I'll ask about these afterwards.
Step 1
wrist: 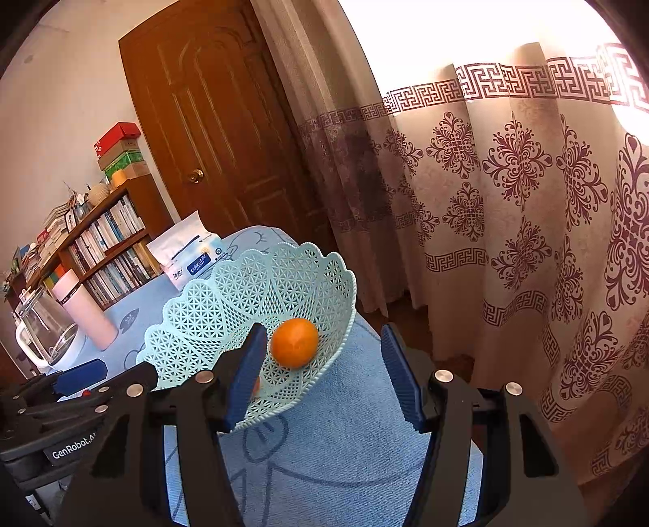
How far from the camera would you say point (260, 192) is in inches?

roughly 48.4 inches

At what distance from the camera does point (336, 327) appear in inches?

roughly 7.1 inches

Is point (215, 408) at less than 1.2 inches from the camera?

no

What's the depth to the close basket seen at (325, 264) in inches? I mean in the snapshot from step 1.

roughly 9.0 inches

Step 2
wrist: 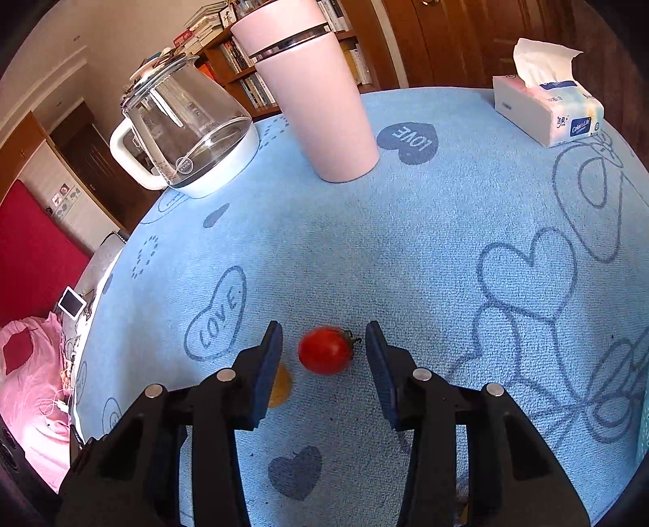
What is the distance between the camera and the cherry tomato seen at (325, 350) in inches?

roughly 4.5 inches

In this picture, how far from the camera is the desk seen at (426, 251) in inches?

roughly 5.6 inches

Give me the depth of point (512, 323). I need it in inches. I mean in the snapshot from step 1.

roughly 15.1 inches

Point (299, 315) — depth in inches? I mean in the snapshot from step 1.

roughly 9.6 inches

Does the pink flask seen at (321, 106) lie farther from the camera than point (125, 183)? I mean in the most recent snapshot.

no

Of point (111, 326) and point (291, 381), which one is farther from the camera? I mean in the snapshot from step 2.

point (111, 326)

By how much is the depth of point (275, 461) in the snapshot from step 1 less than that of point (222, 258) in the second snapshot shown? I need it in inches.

3.2 inches

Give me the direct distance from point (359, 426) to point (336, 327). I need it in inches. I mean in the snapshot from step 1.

roughly 2.9 inches

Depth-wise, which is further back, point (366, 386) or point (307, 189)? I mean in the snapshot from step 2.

point (307, 189)

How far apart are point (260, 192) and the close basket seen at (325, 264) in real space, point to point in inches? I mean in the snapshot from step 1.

roughly 43.9 inches

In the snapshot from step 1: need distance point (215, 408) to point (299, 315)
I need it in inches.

roughly 7.0 inches

